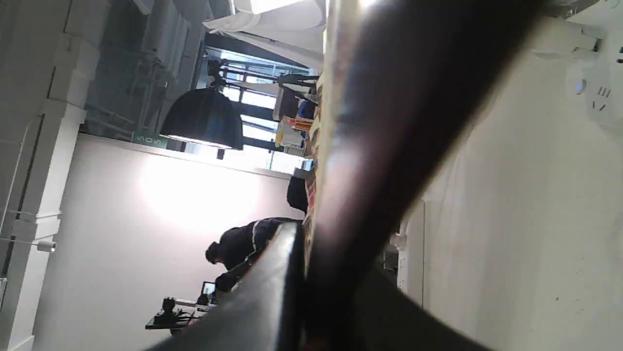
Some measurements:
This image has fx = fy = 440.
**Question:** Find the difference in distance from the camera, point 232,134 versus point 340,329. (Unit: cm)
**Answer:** The depth gap between point 340,329 and the farther point 232,134 is 388.1 cm.

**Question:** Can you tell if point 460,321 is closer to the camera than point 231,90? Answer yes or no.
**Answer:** Yes

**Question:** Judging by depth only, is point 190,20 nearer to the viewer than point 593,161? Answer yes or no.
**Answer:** No

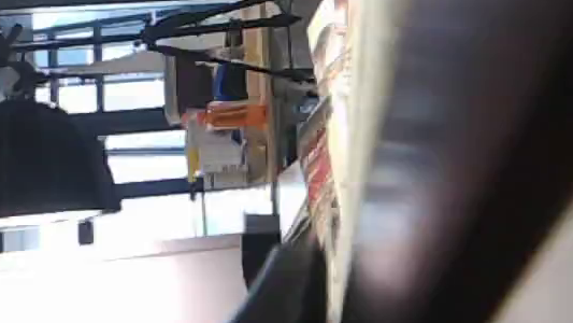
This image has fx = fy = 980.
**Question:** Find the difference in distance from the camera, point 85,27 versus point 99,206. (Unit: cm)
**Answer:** The depth gap between point 99,206 and the farther point 85,27 is 190.5 cm.

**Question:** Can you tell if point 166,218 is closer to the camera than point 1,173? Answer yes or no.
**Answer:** No

